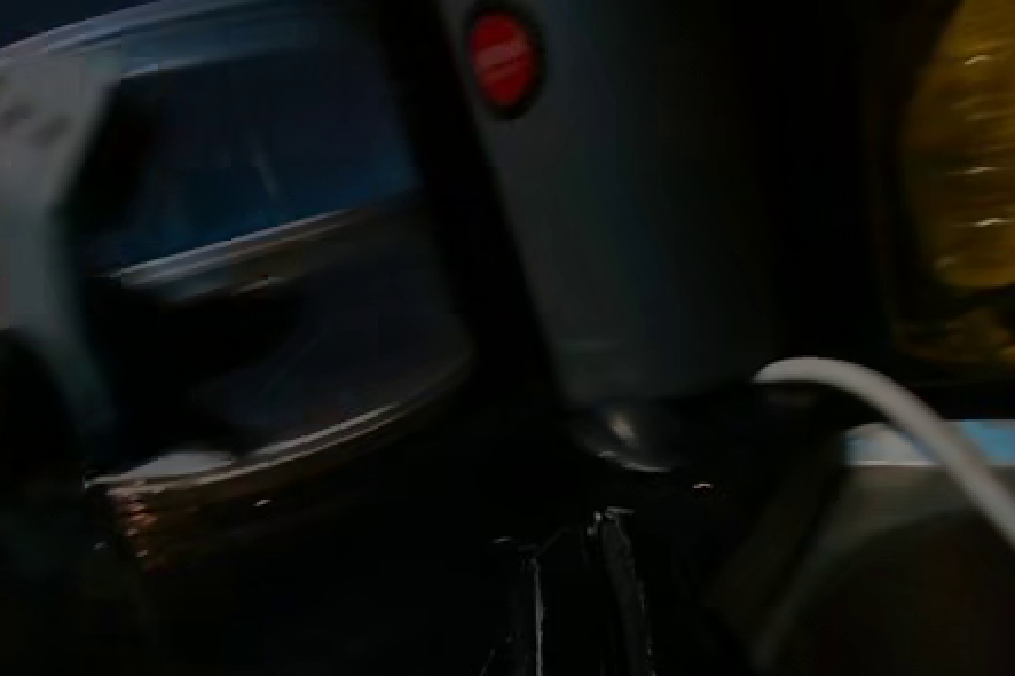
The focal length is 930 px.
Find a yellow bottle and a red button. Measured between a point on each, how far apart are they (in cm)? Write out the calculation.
Yellow bottle: pixel (997, 106), depth ≈ 34.8 cm
Red button: pixel (505, 53), depth ≈ 36.9 cm
Gap across the image ≈ 18.7 cm
Depth gap = 36.9 - 34.8 = 2.1 cm
Distance = sqrt(gap across the image^2 + depth gap^2) = sqrt(18.7^2 + 2.1^2) = 18.8 cm
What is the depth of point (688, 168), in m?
0.372
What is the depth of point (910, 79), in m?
0.365
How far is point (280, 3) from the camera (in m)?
0.411
